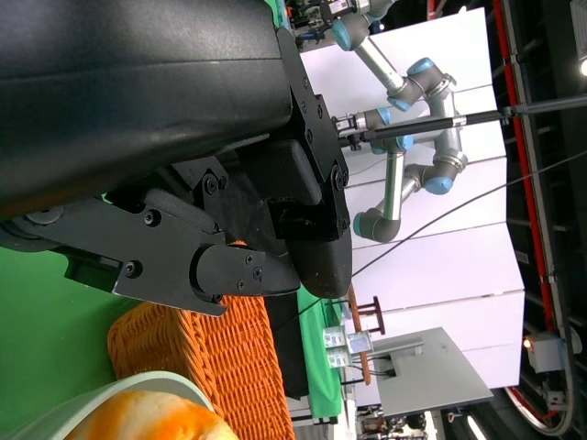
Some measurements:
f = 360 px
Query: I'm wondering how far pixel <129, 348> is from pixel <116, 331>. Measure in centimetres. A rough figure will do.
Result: Roughly 2cm.
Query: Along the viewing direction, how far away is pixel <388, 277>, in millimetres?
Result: Roughly 2171mm.
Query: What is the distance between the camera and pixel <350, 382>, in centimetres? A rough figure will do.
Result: Roughly 109cm.
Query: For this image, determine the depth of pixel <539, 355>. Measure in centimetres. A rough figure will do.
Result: Roughly 438cm.
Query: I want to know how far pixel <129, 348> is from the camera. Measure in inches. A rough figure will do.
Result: Roughly 10in.
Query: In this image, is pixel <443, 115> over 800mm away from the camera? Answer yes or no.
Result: Yes.
